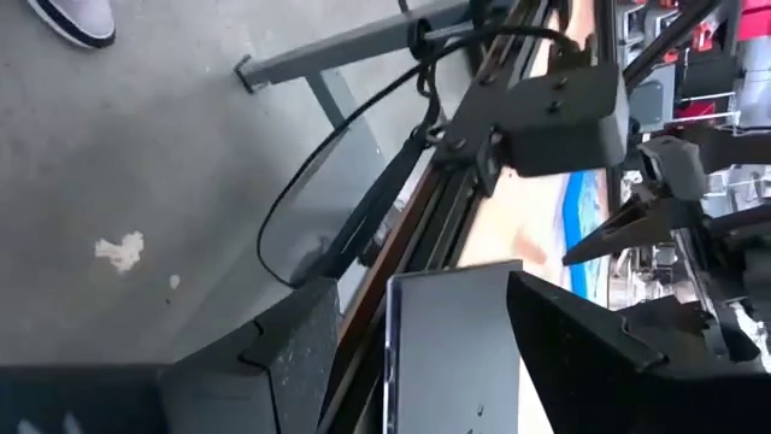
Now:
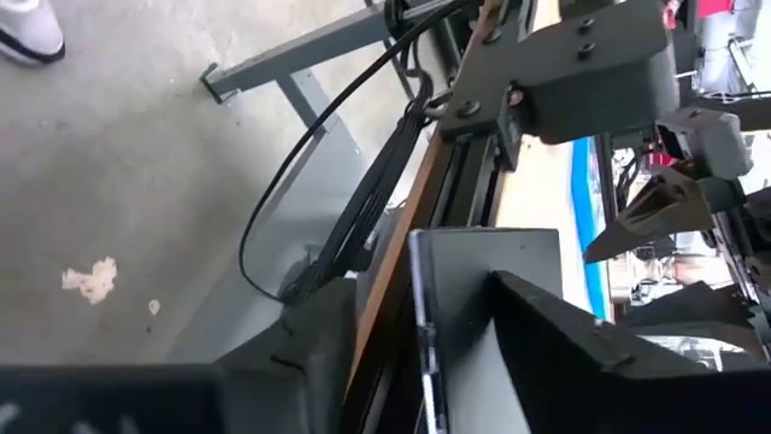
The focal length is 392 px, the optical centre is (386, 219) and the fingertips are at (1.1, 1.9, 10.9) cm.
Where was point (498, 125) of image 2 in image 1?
[477, 161]
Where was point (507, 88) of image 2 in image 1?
[490, 129]
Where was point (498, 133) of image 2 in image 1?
[476, 167]
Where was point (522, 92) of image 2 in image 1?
[501, 134]
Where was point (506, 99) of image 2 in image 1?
[488, 139]
